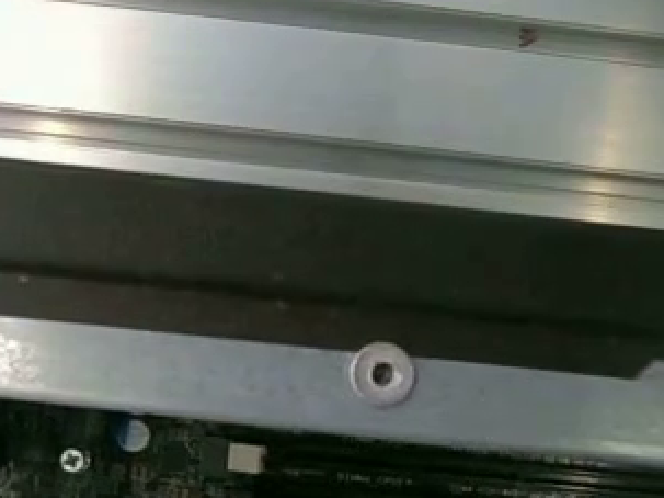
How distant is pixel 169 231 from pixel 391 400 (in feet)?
0.071

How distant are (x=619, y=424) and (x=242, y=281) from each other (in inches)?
1.25

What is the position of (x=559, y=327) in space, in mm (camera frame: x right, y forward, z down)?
(18, 70, 6)

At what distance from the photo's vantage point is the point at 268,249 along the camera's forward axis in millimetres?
67

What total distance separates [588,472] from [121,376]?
0.588ft

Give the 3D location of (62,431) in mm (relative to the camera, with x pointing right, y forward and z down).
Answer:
(-67, 209, 45)

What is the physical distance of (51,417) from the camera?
0.686 ft

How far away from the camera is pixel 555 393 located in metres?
0.070

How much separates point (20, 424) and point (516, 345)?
0.557 feet

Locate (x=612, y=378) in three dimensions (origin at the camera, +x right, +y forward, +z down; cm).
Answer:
(2.2, 7.0, 1.0)

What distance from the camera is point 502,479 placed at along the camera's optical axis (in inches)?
8.58

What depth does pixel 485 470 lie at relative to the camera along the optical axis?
218mm

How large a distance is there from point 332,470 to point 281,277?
157mm

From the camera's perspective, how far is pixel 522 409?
0.228ft

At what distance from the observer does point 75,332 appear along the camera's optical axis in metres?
0.066

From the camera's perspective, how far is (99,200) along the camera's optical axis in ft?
0.216

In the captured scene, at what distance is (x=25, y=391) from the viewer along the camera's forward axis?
66 mm
